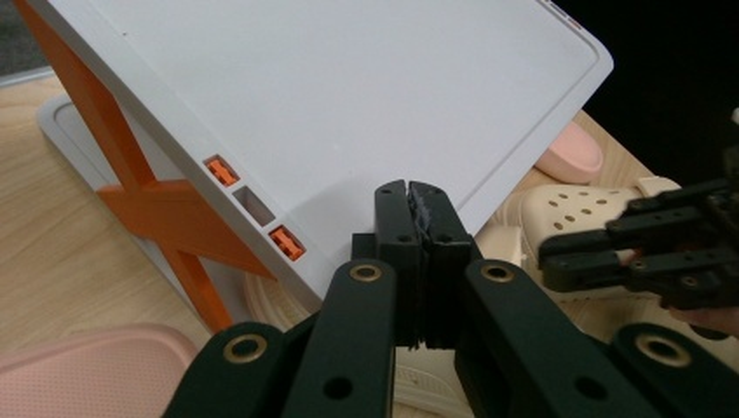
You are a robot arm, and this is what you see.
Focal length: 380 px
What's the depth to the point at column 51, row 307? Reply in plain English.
About 21.4 centimeters.
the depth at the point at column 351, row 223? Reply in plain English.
11.1 centimeters.
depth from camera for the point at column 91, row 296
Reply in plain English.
22.4 centimeters or so.
